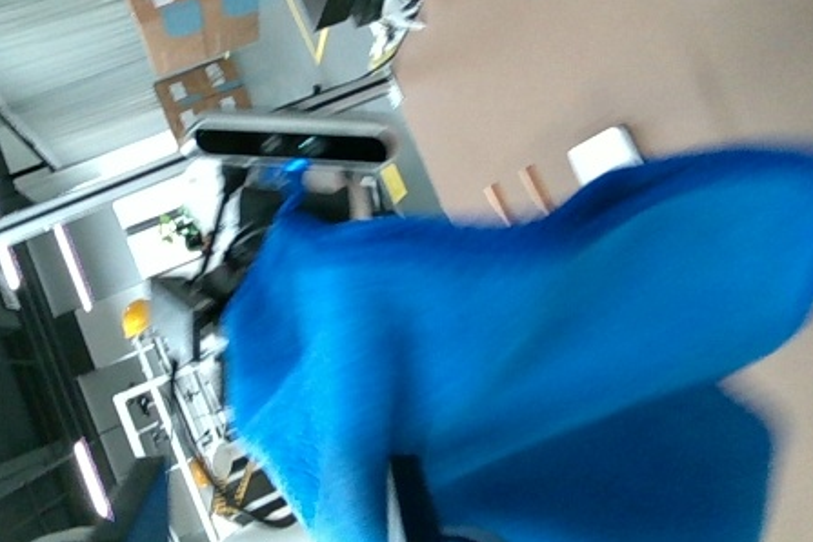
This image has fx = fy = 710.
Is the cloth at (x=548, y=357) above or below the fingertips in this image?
Above.
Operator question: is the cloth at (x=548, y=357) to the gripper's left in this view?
No.
